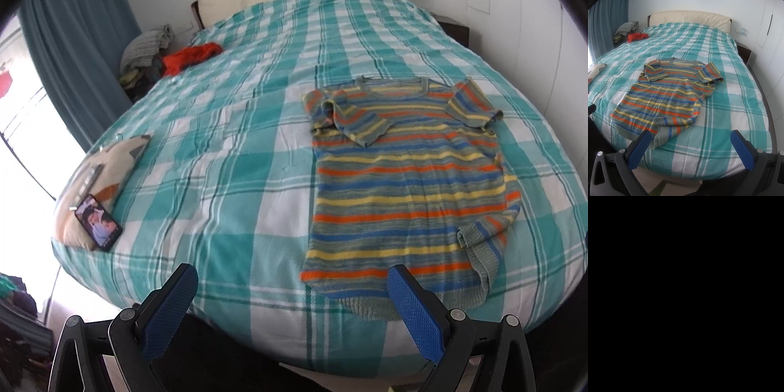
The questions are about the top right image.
- The point at column 715, row 27 closer than the small striped knit T-shirt at column 668, row 96? (Y/N)
- N.
- Distance to the red garment at column 637, row 37 exceeds distance to the teal-and-white checked bed at column 727, row 93 by how much?
- 71.5 cm.
- Depth to the point at column 650, row 104, please.
- 31.5 cm.
- Report the depth value at the point at column 762, row 56.
- 109.6 cm.
- Calculate the distance from the point at column 657, row 110 to the red garment at column 637, row 37.
- 147.4 cm.
- quick check: the point at column 657, row 110 or the point at column 764, row 61 closer to cam?
- The point at column 657, row 110.
- Tell me the distance from the viewpoint to the point at column 616, row 77.
- 43.3 cm.
- what depth is the point at column 734, row 89 at
- 40.1 cm.
